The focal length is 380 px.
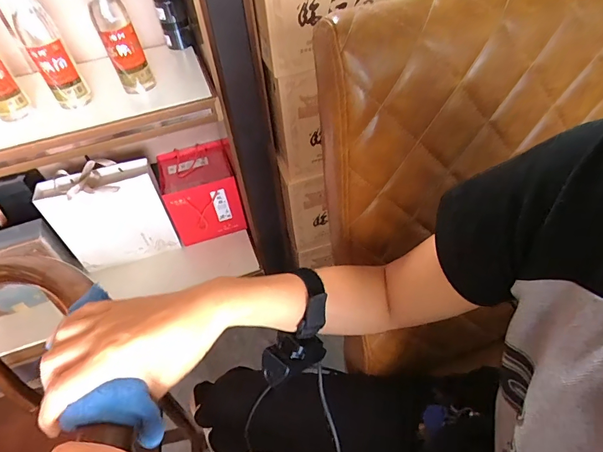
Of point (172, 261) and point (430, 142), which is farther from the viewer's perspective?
point (172, 261)

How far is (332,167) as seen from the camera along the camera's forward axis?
17.11 inches

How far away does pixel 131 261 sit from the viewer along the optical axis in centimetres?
117.3

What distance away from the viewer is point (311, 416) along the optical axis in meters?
0.600

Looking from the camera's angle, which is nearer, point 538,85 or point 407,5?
point 407,5

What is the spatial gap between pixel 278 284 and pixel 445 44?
0.903 feet

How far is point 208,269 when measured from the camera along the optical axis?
4.086 feet

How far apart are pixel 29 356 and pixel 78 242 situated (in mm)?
330

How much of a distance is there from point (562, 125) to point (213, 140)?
3.283 feet

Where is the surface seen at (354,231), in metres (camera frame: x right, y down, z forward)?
(0.063, 0.006, 0.443)

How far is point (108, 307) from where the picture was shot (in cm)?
31.2

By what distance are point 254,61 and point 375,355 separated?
63.1 cm

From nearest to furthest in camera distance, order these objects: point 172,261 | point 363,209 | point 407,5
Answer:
1. point 407,5
2. point 363,209
3. point 172,261

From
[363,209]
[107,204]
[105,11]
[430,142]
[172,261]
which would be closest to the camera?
[430,142]

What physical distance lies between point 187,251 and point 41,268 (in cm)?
79.3

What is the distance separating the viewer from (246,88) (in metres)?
0.850

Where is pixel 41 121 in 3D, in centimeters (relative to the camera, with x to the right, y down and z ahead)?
(-68.6, -27.6, 99.7)

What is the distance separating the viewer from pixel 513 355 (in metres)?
0.282

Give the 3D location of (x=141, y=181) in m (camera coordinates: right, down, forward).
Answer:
(-0.427, -0.118, 1.007)

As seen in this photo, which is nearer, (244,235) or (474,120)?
(474,120)

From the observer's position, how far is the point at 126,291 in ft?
3.873

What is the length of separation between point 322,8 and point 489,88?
0.430m

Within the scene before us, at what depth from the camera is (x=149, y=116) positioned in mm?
770
